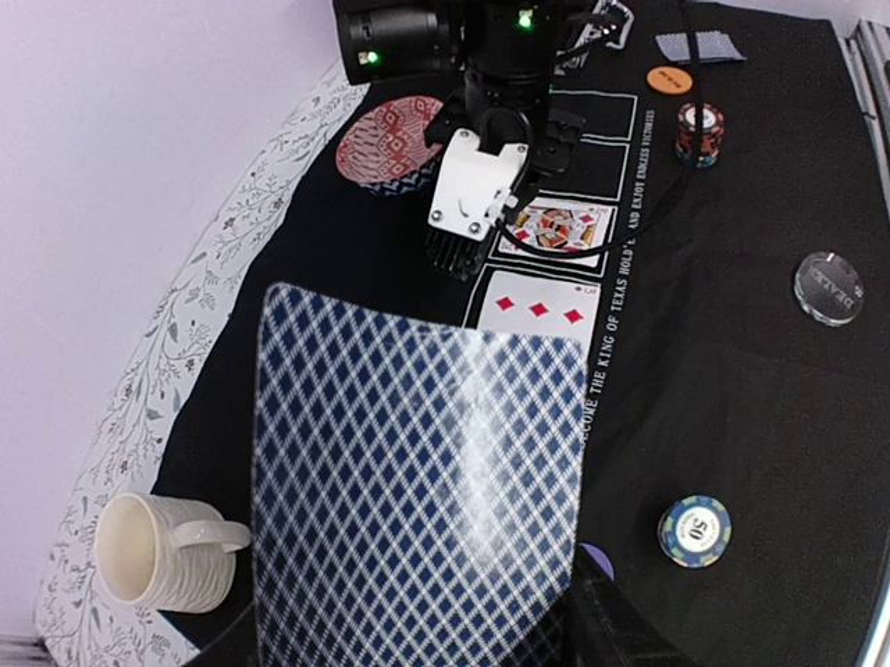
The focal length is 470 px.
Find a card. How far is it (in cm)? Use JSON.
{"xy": [520, 305], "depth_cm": 35.0}
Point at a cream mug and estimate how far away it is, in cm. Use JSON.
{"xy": [164, 556], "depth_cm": 27.2}
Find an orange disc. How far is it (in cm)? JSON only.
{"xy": [669, 79], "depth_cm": 41.3}
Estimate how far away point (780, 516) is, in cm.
23.3
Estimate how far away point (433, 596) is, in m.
0.068
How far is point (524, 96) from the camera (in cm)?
25.9
